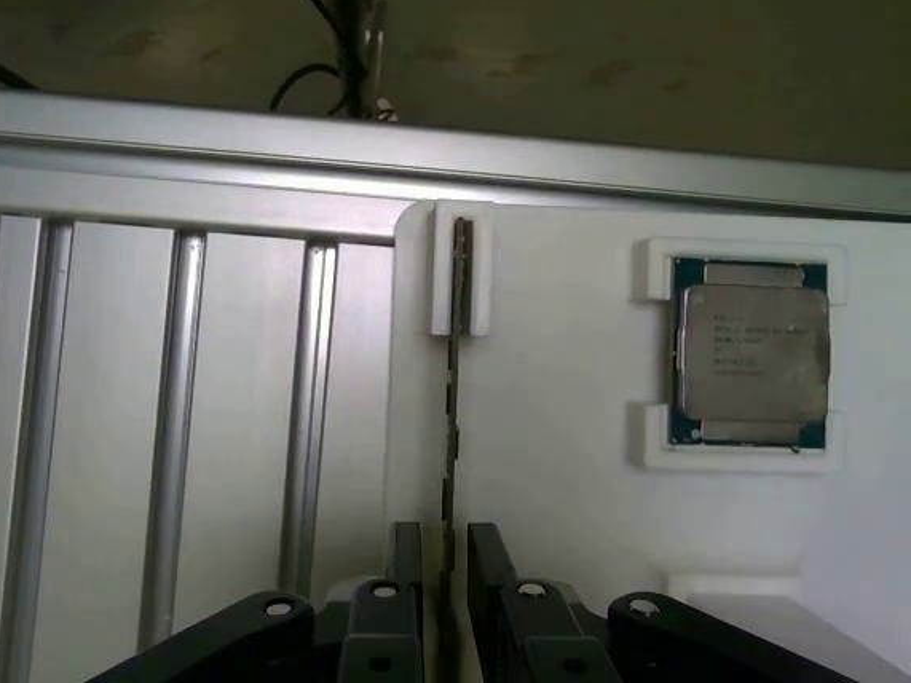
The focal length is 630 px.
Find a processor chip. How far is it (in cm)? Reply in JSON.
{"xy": [753, 319], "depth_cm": 17.3}
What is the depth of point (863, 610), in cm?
18.2
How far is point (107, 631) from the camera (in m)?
0.180
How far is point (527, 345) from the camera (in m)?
0.183
